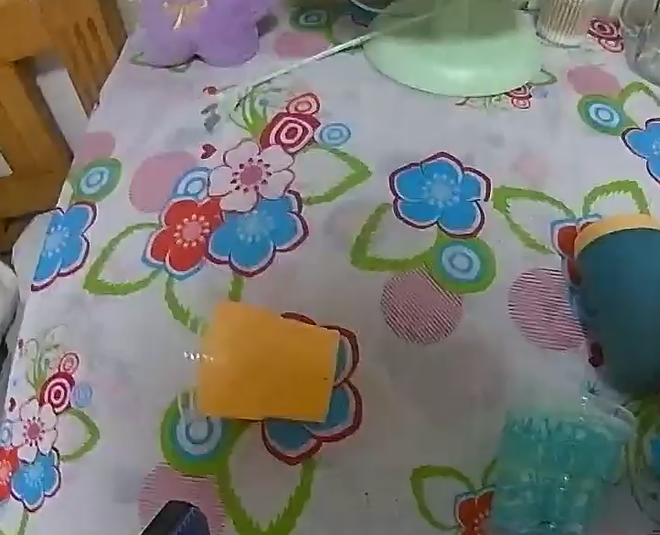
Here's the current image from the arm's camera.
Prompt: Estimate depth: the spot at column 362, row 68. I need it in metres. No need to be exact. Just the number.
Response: 0.51

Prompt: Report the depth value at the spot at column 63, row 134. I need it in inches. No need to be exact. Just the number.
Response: 28

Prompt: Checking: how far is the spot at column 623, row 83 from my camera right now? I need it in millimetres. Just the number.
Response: 491

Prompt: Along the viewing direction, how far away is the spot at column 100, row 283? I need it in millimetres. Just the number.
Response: 400

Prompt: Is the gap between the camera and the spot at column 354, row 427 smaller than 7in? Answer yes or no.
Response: No

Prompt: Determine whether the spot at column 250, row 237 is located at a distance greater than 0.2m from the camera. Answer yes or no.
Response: Yes

